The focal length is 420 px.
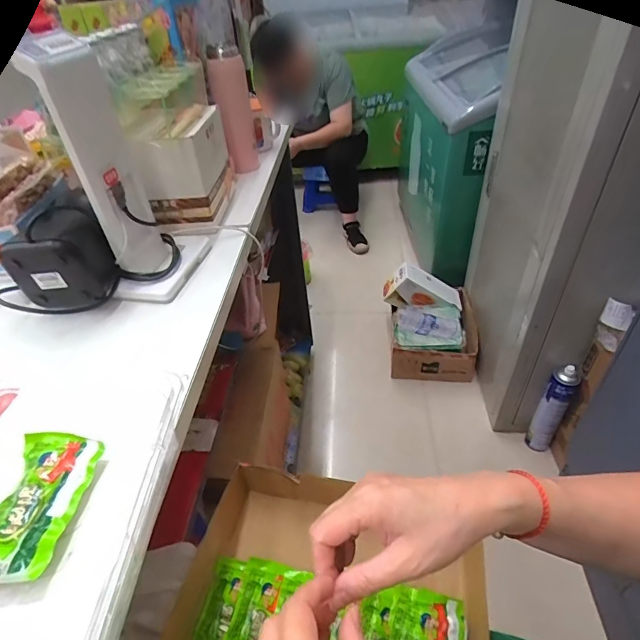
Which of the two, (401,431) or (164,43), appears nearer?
(164,43)

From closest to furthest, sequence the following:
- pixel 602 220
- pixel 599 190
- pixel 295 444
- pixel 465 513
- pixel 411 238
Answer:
1. pixel 465 513
2. pixel 599 190
3. pixel 602 220
4. pixel 295 444
5. pixel 411 238

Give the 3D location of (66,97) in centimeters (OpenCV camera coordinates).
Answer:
(-23.9, -20.9, 39.8)

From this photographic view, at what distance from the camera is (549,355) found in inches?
47.84

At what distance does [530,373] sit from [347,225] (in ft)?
5.612

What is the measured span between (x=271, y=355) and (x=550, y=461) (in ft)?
3.058

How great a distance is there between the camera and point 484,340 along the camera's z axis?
62.26 inches

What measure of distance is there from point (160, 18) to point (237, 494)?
2.147 ft

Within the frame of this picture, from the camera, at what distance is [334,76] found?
2386 millimetres

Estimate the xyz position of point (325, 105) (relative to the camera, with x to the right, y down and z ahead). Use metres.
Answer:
(0.031, -1.266, 2.496)

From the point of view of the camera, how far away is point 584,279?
1.026 m

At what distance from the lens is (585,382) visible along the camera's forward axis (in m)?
1.110

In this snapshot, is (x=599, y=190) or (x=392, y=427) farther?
(x=392, y=427)

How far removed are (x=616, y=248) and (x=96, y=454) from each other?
3.543 feet

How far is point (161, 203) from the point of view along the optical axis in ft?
1.956

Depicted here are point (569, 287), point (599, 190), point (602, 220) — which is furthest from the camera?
point (569, 287)

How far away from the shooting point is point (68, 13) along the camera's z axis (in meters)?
0.603

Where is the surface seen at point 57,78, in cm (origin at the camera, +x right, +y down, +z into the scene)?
(-24.0, -22.0, 38.6)

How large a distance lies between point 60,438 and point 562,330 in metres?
1.186

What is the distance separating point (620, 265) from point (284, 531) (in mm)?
972

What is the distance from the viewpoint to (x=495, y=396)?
139.8 centimetres

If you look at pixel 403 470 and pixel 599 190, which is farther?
pixel 403 470

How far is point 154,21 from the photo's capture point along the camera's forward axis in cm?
60.0
